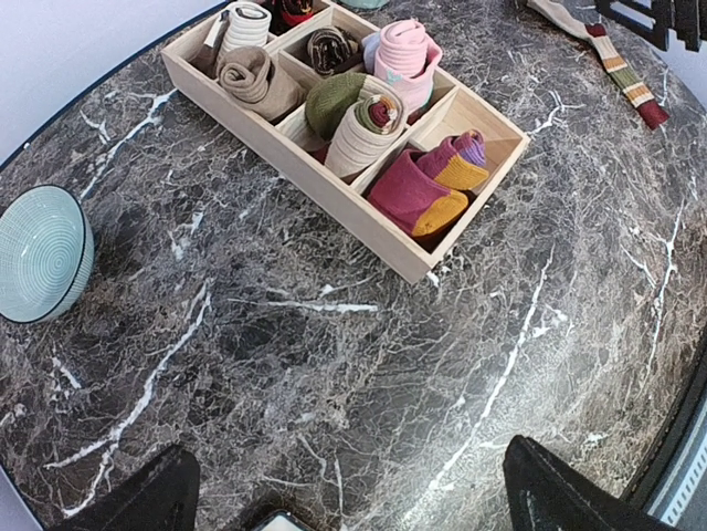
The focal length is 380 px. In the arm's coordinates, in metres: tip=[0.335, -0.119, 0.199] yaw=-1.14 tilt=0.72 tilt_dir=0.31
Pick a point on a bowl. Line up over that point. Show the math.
Bowl: pixel (45, 229)
Where the gripper would land: (326, 412)
Error right in the image ~ -0.243 m
Error up in the image ~ 0.132 m
Image right, in the arm's axes = (cos(yaw), sin(yaw)) = (cos(-1.14), sin(-1.14)) = (0.418, -0.909)
Image up, in the arm's axes = (-sin(yaw), cos(yaw)) = (0.909, 0.418)
Move = error right * image right + error up * image up = -0.243 * (0.418, -0.909) + 0.132 * (0.909, 0.418) = (0.018, 0.276) m
New position = tip + move = (0.335, -0.119) + (0.018, 0.276) = (0.353, 0.157) m
Distance to move = sqrt(0.018**2 + 0.276**2) = 0.277 m
Already lined up (within 0.02 m)? 0.277 >= 0.02, so no
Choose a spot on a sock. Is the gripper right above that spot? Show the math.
Sock: pixel (423, 207)
Where the gripper would land: (326, 412)
Error right in the image ~ 0.069 m
Error up in the image ~ 0.145 m
Image right, in the arm's axes = (cos(yaw), sin(yaw)) = (cos(-1.14), sin(-1.14)) = (0.418, -0.909)
Image up, in the arm's axes = (-sin(yaw), cos(yaw)) = (0.909, 0.418)
Move = error right * image right + error up * image up = 0.069 * (0.418, -0.909) + 0.145 * (0.909, 0.418) = (0.161, -0.002) m
New position = tip + move = (0.335, -0.119) + (0.161, -0.002) = (0.496, -0.121) m
Distance to move = sqrt(0.161**2 + (-0.002)**2) = 0.161 m
Lined up (within 0.02 m)? 0.161 >= 0.02, so no
